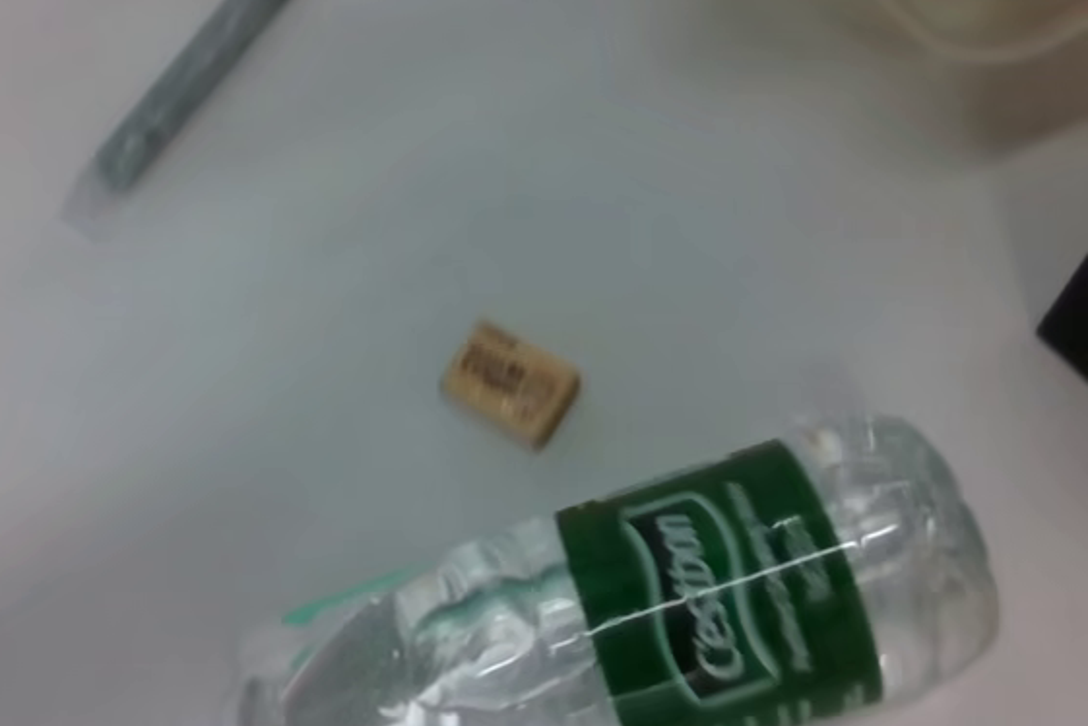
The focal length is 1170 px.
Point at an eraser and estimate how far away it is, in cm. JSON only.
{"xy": [499, 375], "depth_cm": 31.6}
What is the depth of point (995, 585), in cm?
28.5
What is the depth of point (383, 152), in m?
0.36
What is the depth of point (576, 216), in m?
0.34
